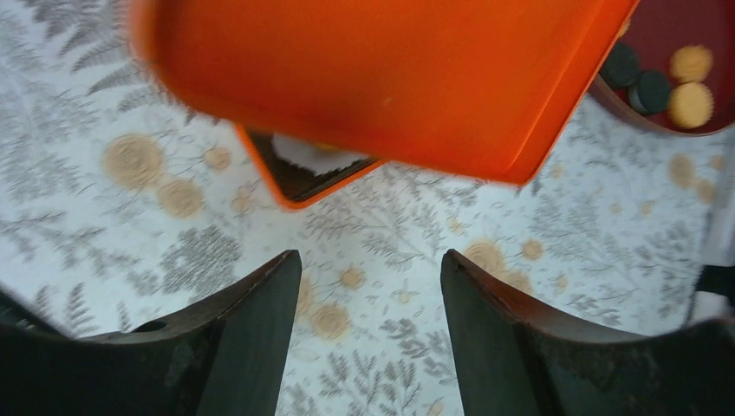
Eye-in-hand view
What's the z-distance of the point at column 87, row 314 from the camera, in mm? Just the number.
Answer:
255
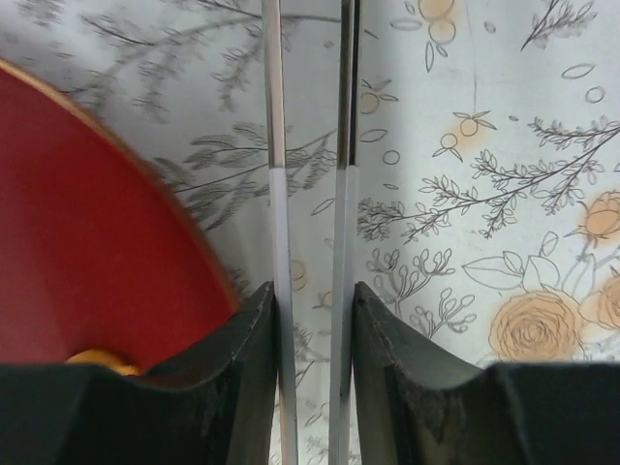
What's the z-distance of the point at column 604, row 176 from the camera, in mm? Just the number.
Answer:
162
